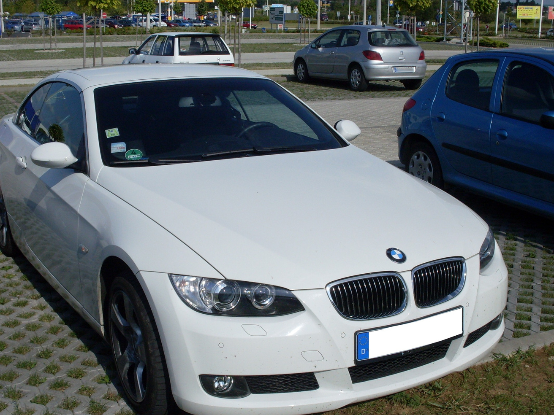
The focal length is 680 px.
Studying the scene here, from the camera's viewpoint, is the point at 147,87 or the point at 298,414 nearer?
the point at 298,414

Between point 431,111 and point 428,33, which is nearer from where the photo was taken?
point 431,111

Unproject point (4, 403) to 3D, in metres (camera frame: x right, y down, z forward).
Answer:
(-1.31, 0.94, 3.23)

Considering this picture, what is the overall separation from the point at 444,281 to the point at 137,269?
1.32m

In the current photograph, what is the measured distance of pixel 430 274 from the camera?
2896 millimetres

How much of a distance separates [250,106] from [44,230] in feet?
4.91

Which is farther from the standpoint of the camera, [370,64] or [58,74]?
[370,64]

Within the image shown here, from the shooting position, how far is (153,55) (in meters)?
17.7

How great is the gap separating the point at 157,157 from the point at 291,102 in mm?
1232

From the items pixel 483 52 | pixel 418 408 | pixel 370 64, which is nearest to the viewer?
pixel 418 408

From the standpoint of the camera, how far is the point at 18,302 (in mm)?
4523

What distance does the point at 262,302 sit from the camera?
2.68m

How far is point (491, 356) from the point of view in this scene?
11.8ft

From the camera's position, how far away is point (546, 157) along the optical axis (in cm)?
545

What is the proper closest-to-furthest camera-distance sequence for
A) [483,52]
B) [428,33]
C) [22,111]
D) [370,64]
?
[22,111]
[483,52]
[370,64]
[428,33]

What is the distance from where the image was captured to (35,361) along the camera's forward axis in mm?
3686

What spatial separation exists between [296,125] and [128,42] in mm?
43428

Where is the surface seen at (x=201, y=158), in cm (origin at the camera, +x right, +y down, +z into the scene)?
(-42, -27, 375)

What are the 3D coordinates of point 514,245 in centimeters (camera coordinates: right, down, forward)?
(197, 32, 562)

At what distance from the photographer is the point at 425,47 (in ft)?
137

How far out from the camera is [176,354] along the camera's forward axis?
106 inches

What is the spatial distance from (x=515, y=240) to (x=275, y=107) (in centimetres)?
257

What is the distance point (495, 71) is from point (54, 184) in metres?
4.17
